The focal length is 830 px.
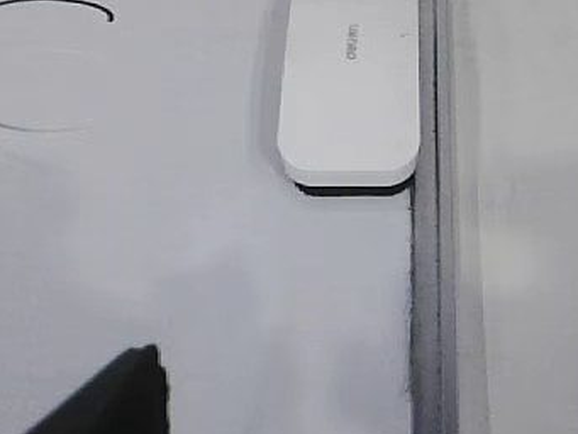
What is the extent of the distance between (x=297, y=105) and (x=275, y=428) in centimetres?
13.8

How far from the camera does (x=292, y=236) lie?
1.179ft

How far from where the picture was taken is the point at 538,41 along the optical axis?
1.388 ft

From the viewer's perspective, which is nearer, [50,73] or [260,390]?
[260,390]

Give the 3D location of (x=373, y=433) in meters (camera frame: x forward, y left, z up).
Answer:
(0.304, -0.031, -0.079)

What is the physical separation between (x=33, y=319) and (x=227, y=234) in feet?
0.276

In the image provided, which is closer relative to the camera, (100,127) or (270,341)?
(270,341)

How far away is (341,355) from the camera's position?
324 mm

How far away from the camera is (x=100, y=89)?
0.422 meters

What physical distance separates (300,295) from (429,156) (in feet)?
0.297

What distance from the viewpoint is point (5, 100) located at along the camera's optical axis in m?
0.422

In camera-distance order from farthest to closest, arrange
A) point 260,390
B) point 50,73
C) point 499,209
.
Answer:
point 50,73, point 499,209, point 260,390

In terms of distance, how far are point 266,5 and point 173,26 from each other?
0.163 ft

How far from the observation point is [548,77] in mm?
409

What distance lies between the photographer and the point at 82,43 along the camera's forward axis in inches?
17.39

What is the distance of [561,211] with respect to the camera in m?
0.363

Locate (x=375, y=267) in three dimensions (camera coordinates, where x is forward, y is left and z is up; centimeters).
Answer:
(34.6, -3.6, -2.1)

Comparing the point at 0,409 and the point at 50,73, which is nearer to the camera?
the point at 0,409

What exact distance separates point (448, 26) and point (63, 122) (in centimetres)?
19.8

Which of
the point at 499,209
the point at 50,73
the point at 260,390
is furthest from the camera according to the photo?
the point at 50,73

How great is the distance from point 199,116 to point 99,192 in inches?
2.36

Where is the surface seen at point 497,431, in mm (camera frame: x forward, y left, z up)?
(309, -79, -81)

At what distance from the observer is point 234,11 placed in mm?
447
